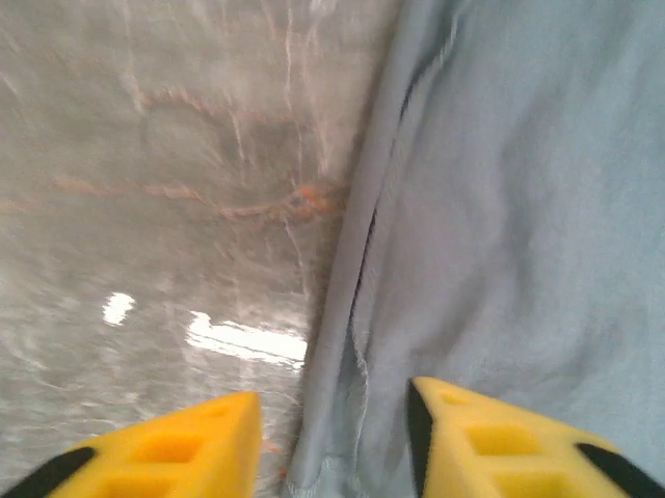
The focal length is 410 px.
Taken left-right from the claw, the dark slate-grey cloth at column 500, row 269 is located 0.06 m right.
The dark slate-grey cloth at column 500, row 269 lies ahead of the gripper tips, along the gripper axis, by 0.06 m.
